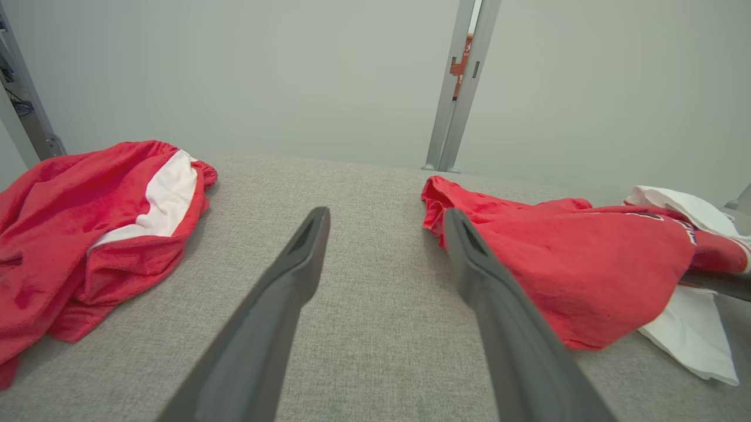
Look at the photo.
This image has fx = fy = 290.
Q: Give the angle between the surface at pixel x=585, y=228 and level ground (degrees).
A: 12°.
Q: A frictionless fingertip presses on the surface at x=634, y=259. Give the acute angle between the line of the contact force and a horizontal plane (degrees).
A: 77°.
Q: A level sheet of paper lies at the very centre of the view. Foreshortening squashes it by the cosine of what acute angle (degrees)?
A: 54°.
